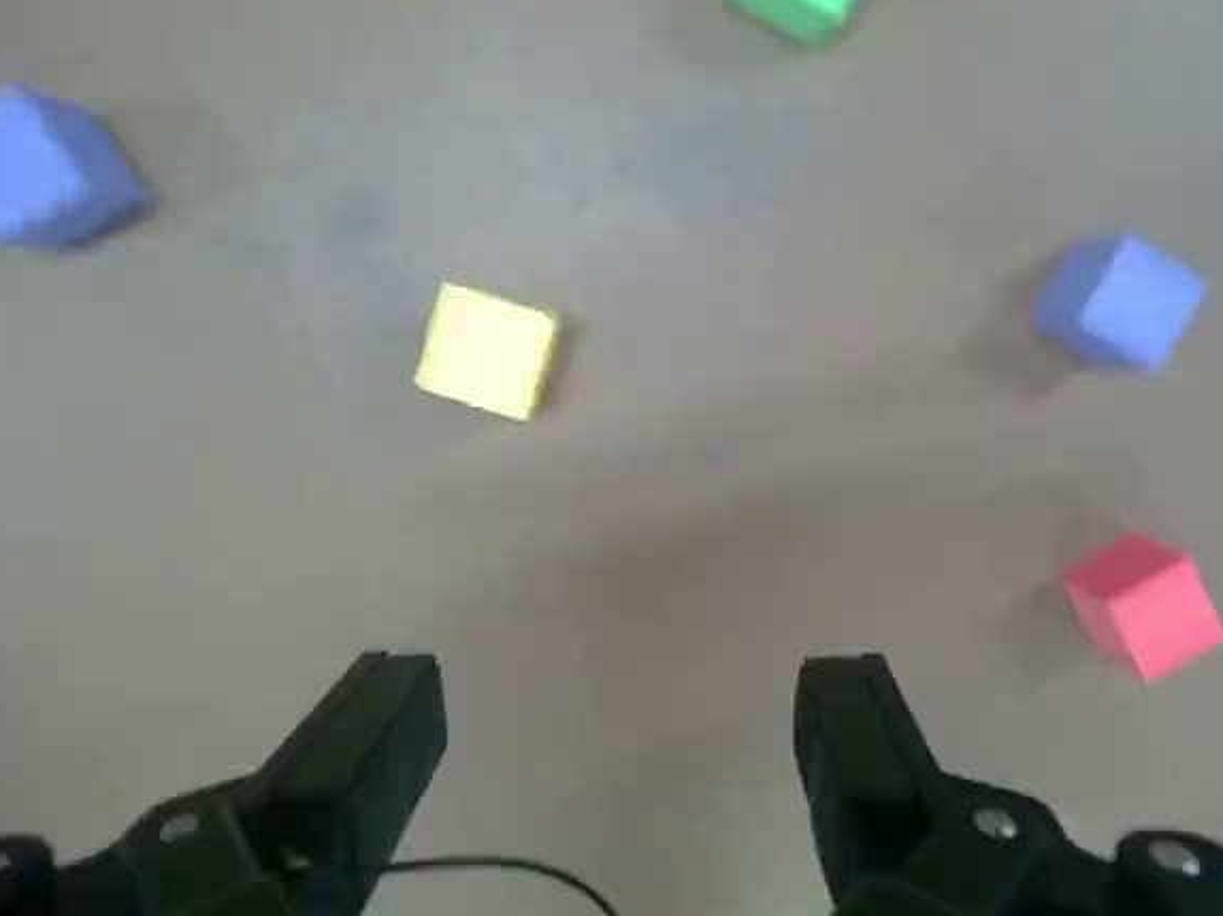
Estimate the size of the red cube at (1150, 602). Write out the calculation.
Real size ~ 8.2 cm
Opposite edges: (1087, 634), (1200, 577)
Size in the image = sqrt((1200 - 1087)**2 + (634 - 577)**2) = 127 px
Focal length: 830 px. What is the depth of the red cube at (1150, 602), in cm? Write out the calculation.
Distance = focal length * real size / size in the image = 830 * 8.2 / 127 = 53.6 cm
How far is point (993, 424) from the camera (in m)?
0.546
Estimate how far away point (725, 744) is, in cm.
56.2
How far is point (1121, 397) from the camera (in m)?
0.551
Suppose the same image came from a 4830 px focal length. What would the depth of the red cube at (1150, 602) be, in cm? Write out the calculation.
Distance = focal length * real size / size in the image = 4830 * 8.2 / 127 = 311.9 cm
